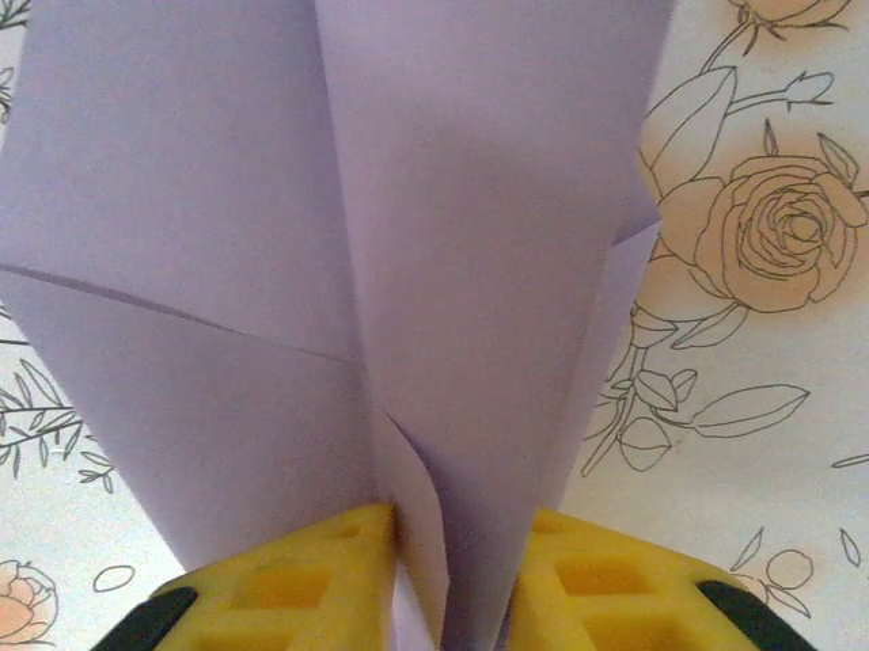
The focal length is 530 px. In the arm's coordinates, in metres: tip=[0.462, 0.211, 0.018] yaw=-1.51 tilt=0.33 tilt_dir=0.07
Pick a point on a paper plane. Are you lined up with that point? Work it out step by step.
Paper plane: pixel (448, 244)
Spot straight below the gripper: (445, 526)
Gap right in the picture ≈ 0.001 m
Gap up in the picture ≈ 0.049 m
Picture right, in the arm's axes = (cos(yaw), sin(yaw)) = (cos(-1.51), sin(-1.51)) = (0.061, -0.998)
Picture up, in the arm's axes = (-sin(yaw), cos(yaw)) = (0.998, 0.061)
Move = gap right × picture right + gap up × picture up = 0.001 × (0.061, -0.998) + 0.049 × (0.998, 0.061) = (0.049, 0.002) m
Target = tip + move = (0.462, 0.211) + (0.049, 0.002) = (0.511, 0.213) m
Distance to move = √(0.049² + 0.002²) = 0.049 m
Lined up (within 0.02 m)? 0.049 ≥ 0.02, so no
